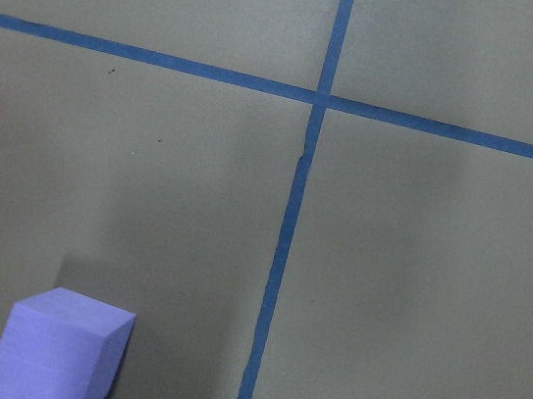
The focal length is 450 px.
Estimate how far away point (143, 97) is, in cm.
34.0
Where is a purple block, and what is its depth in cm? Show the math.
Pixel: (64, 341)
Opposite edges: (2, 336), (113, 377)
Size in pixels = sqrt((113 - 2)**2 + (377 - 336)**2) = 118 px
True size ~ 7.7 cm
Distance from the camera = focal length * true size / size in pixels = 450 * 7.7 / 118 = 29.4 cm
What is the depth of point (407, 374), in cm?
32.4
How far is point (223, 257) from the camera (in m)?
0.332
